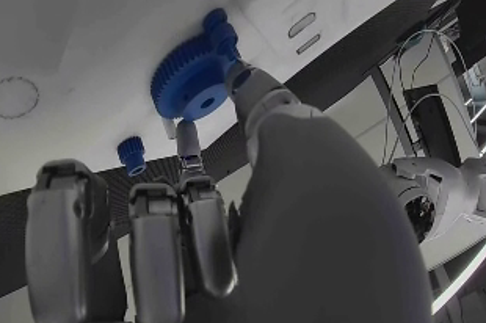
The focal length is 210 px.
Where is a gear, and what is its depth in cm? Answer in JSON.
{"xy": [195, 80], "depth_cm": 12.5}
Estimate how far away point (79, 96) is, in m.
0.091
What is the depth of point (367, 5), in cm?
17.1
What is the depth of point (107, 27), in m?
0.072
